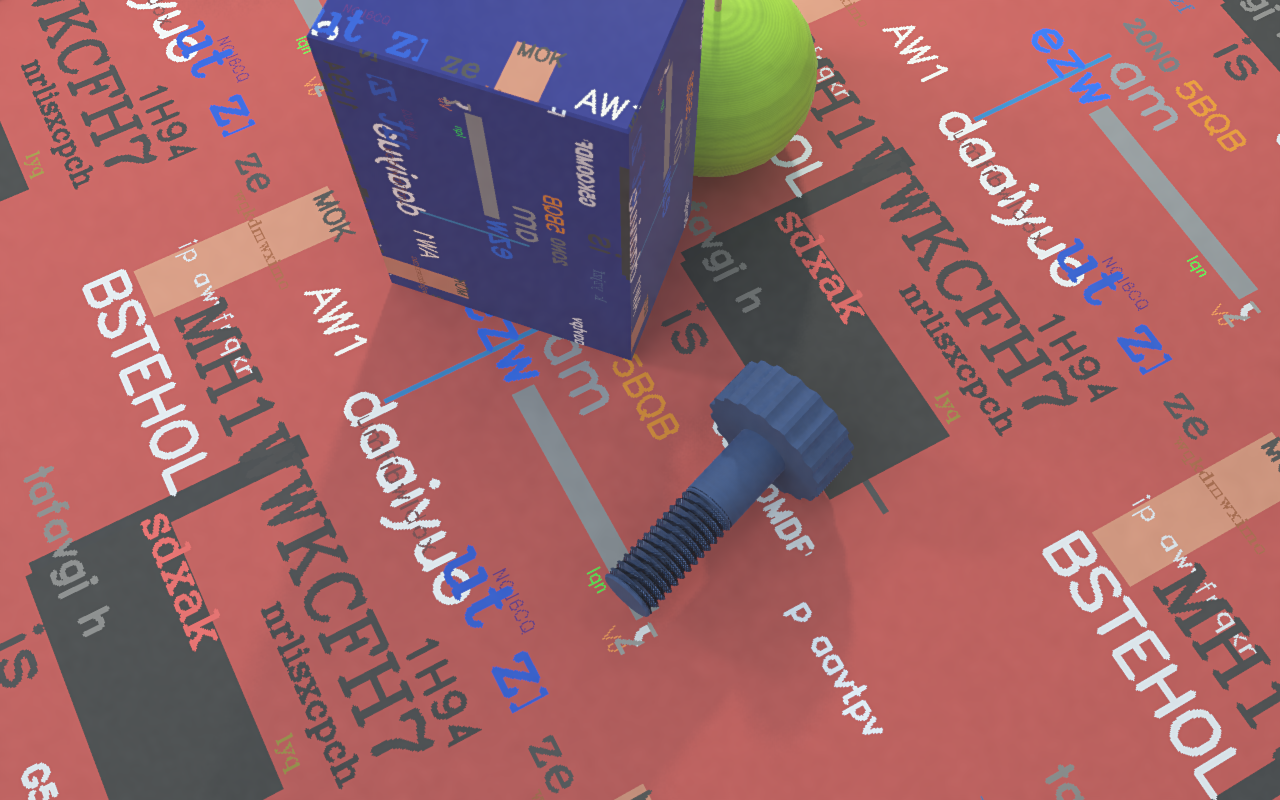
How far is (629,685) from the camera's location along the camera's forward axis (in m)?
0.45

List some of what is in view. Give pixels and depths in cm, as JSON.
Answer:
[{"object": "bolt", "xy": [758, 455], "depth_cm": 44.5}]

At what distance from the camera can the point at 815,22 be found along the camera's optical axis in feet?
1.83

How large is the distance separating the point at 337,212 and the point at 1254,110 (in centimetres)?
36.5

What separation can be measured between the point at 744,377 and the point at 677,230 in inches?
3.11

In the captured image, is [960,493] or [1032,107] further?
[1032,107]

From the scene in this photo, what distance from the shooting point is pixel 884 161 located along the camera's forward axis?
53.1 centimetres

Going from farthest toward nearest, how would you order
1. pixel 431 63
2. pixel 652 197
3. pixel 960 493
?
1. pixel 960 493
2. pixel 652 197
3. pixel 431 63

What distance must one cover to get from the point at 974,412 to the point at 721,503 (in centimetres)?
11.0

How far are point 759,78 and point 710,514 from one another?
6.02 inches

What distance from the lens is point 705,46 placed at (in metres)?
0.47

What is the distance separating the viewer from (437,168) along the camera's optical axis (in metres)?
0.42

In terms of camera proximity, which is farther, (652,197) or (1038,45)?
(1038,45)

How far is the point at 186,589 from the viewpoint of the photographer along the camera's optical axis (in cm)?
46.1

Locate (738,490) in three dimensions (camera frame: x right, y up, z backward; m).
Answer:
(0.032, -0.030, -0.442)

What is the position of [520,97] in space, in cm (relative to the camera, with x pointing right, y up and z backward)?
(-3.2, 8.2, -36.8)

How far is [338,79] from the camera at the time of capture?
0.39 m

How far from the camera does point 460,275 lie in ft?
1.58
